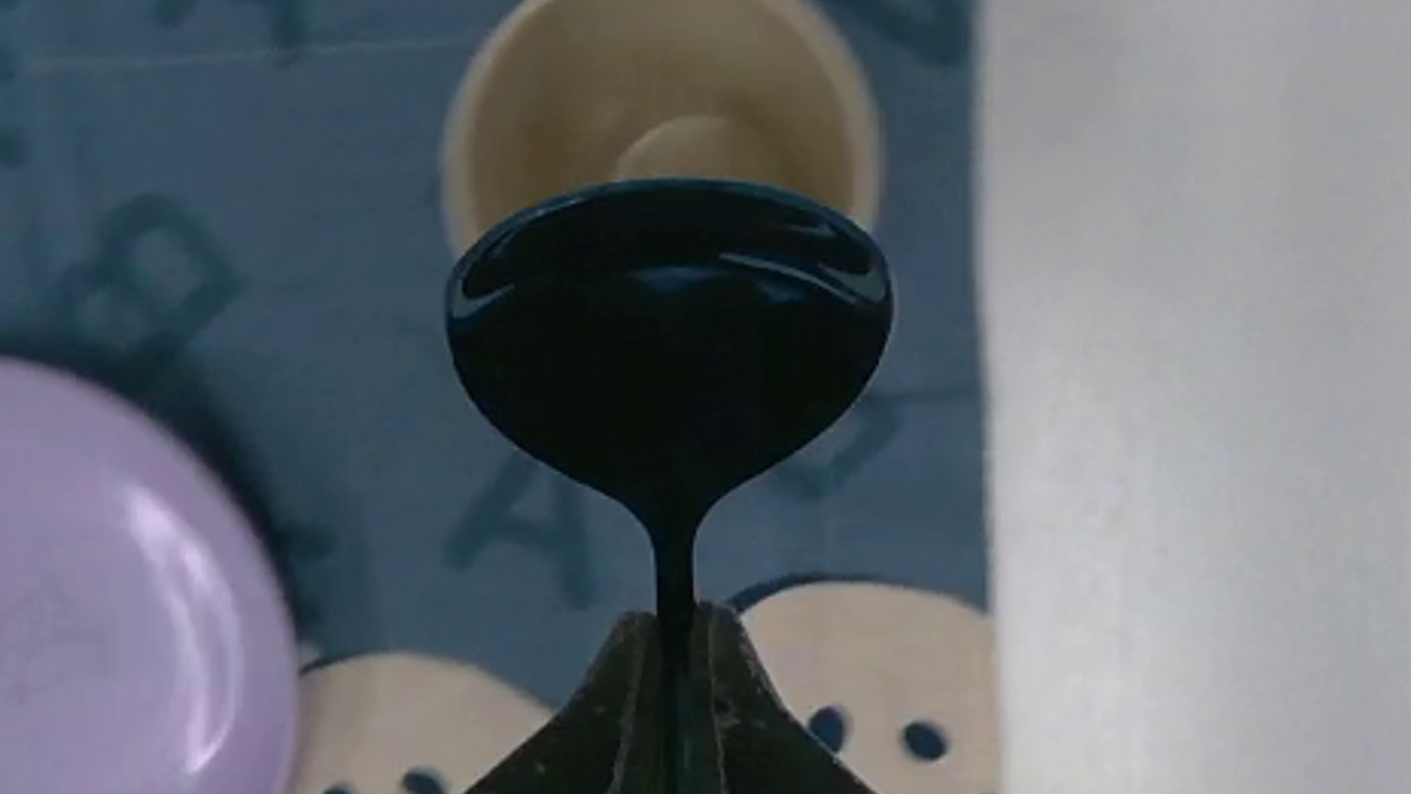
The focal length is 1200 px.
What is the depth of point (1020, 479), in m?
0.374
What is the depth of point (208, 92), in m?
0.371
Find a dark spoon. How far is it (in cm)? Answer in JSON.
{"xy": [673, 333], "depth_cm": 13.0}
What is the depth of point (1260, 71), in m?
0.352
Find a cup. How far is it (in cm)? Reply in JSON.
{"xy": [658, 74], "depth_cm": 30.7}
